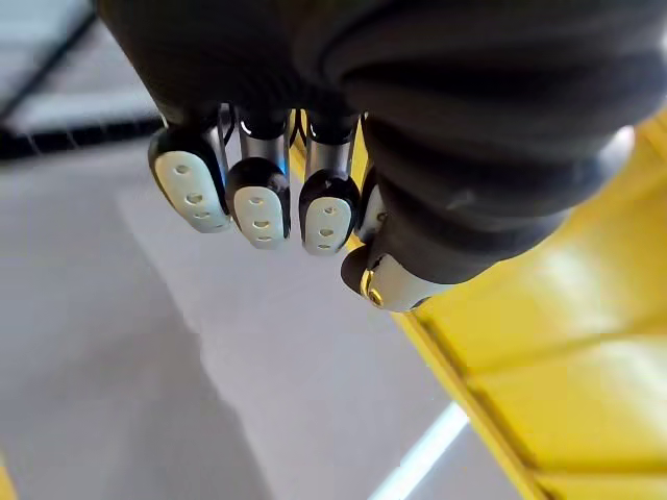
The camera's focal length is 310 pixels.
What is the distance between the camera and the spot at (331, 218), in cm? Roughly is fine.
10 cm

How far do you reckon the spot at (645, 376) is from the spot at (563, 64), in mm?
465 mm

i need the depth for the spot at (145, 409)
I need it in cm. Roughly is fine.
60 cm

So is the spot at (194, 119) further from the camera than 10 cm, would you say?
No

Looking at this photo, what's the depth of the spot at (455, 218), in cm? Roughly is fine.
6 cm

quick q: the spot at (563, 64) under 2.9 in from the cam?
Yes

